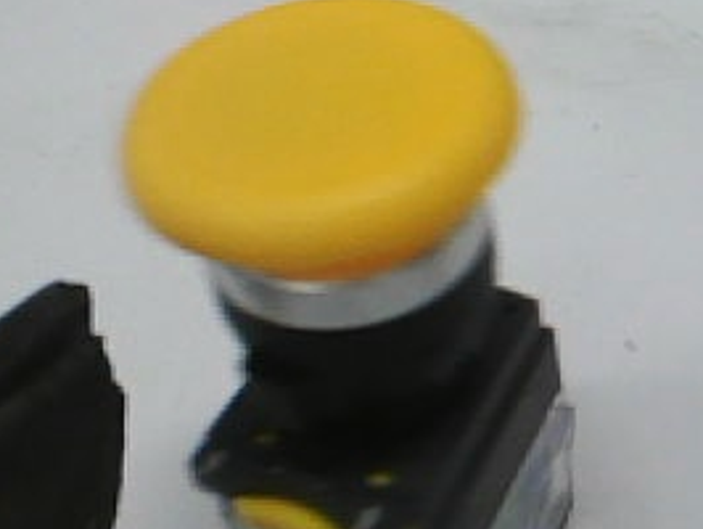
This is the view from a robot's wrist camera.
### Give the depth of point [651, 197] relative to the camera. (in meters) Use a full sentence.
From the viewpoint of this photo, point [651, 197] is 0.218 m away.

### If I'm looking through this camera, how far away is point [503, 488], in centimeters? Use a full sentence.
In this image, the depth of point [503, 488] is roughly 14.5 cm.

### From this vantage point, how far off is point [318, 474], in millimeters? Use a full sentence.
Looking through the camera, point [318, 474] is about 135 mm away.

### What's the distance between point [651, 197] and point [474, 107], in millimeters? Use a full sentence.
A straight line from point [651, 197] to point [474, 107] would be 106 mm long.

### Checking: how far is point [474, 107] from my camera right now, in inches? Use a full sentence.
Relative to the camera, point [474, 107] sits at a depth of 4.7 in.

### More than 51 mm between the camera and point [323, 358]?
yes

